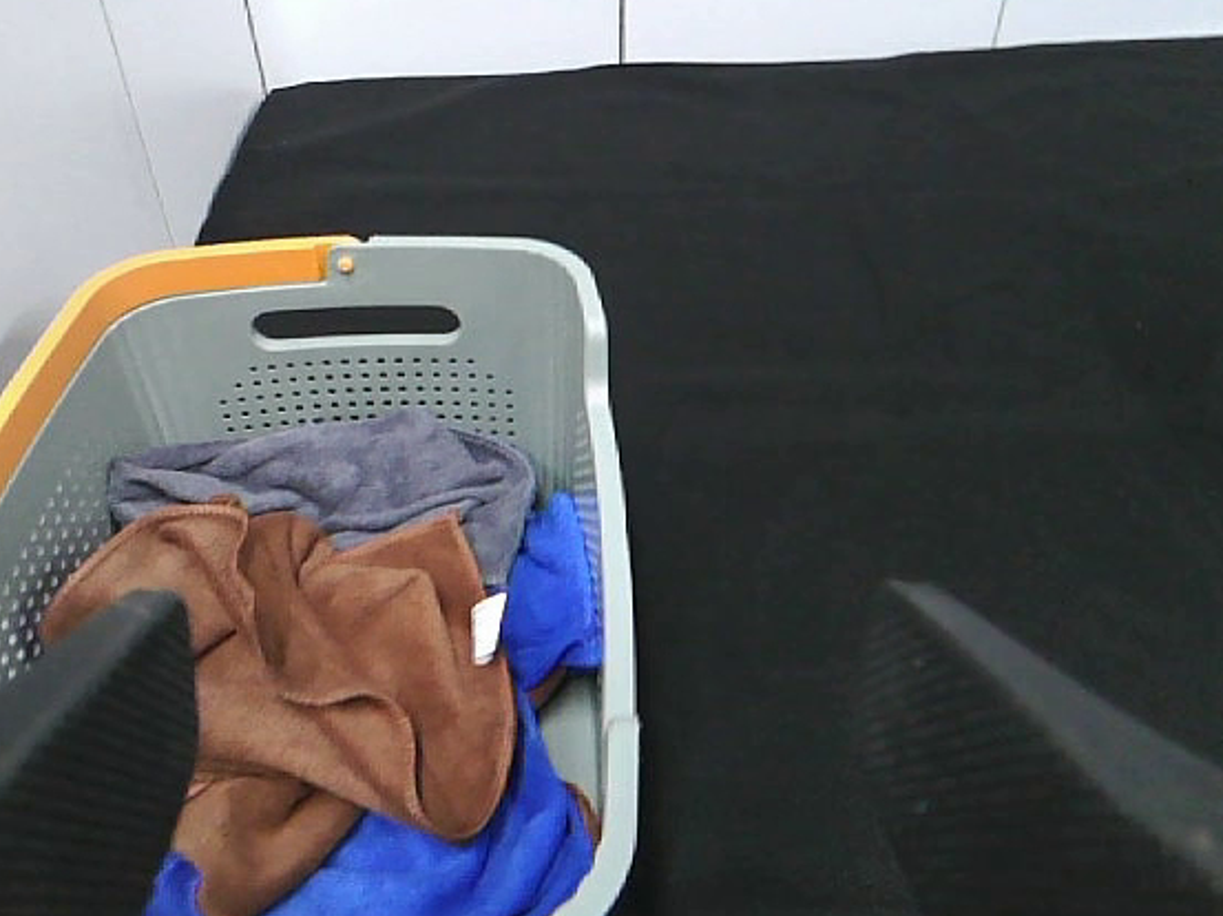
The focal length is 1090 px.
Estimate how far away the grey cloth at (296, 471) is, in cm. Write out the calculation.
True size ≈ 20.8 cm
Edge pixels: (153, 448), (531, 509)
Apparent size = √((531 - 153)² + (509 - 448)²) = 383 px
Depth = focal length · true size / apparent size = 1090 · 20.8 / 383 = 59.2 cm
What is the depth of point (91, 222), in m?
0.71
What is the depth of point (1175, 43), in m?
1.17
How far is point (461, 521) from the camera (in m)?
0.59
